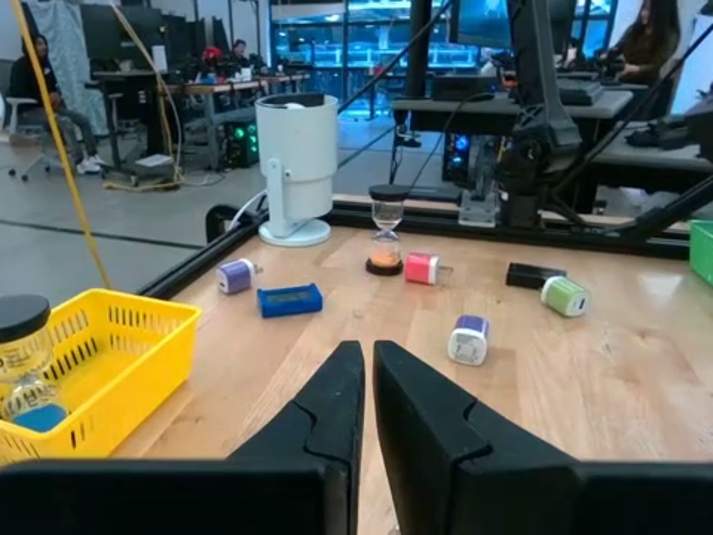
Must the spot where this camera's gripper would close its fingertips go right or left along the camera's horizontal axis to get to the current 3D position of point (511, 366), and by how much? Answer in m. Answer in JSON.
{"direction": "right", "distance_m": 0.127}

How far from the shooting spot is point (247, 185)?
404.9 centimetres

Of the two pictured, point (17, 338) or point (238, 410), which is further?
point (238, 410)

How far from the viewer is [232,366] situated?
0.392m

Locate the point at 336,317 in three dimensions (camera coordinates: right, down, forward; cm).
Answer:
(-2.1, 4.9, 47.7)

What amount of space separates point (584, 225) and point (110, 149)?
4136 mm

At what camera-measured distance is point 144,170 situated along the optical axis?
3853 mm

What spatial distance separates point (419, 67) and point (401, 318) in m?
0.813

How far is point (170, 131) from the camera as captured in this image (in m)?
4.000

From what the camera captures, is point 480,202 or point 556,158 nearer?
point 556,158

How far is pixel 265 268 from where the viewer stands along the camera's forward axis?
57.8cm

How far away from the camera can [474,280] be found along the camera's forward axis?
564 millimetres

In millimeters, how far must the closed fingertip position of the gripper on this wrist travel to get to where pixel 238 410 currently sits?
262

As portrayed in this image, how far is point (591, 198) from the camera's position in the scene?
0.977 metres

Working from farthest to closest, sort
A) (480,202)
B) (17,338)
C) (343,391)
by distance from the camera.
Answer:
(480,202), (17,338), (343,391)

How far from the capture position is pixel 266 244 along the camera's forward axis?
651 millimetres

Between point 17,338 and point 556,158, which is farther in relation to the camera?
point 556,158

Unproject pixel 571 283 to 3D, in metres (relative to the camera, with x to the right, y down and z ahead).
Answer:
(0.212, 0.016, 0.496)

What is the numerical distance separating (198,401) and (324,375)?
298 mm

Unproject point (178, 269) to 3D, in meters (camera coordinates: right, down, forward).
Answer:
(-0.201, 0.003, 0.529)

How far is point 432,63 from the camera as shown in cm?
110.9

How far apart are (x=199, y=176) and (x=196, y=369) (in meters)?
4.185

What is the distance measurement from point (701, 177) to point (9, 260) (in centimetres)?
303.6

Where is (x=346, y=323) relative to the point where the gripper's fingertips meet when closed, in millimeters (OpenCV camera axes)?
(-12, 34, 355)

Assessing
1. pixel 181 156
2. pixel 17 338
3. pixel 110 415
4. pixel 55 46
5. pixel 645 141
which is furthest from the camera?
pixel 181 156

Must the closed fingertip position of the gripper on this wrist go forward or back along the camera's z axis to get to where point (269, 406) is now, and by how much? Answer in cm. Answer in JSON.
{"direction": "forward", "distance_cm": 24.0}

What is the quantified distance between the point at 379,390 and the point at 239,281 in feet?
1.419
